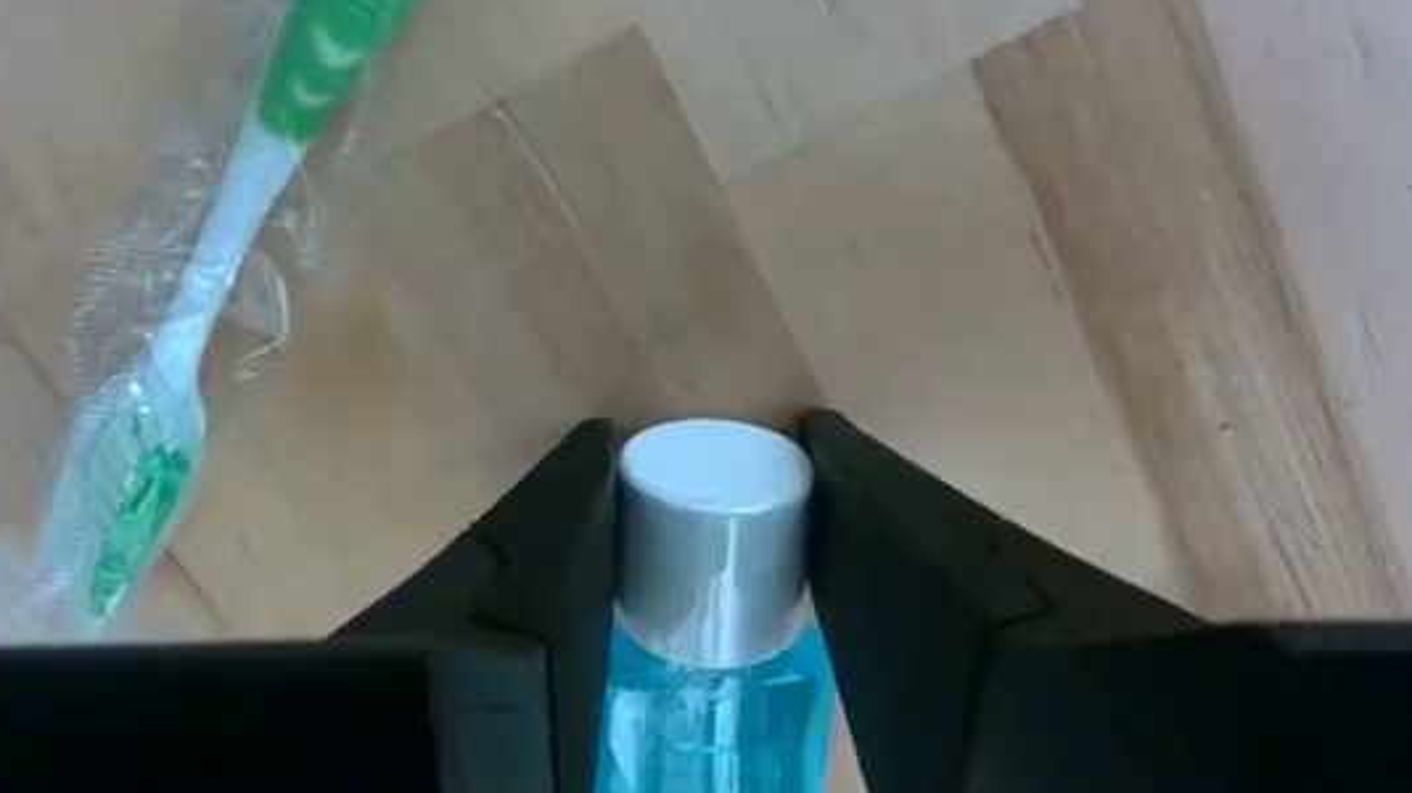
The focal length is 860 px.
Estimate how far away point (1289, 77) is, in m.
0.088
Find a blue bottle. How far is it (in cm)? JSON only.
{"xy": [717, 696], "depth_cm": 9.9}
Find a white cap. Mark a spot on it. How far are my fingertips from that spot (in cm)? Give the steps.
Where the fingertips would meet: at (722, 464), depth ~ 10.9 cm
White cap: at (712, 471), depth ~ 9.3 cm
Forward = object depth - fingertip depth = 9.3 - 10.9 = -1.6 cm
Right of the fingertips ~ -0.3 cm
Down from the fingertips ~ -0.2 cm
Total distance = sqrt(forward**2 + right**2 + down**2) = sqrt((-1.6)**2 + (-0.3)**2 + (-0.2)**2) = 1.6 cm
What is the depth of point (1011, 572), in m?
0.068
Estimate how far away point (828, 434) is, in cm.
10.0
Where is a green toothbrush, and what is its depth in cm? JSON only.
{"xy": [136, 432], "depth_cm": 10.6}
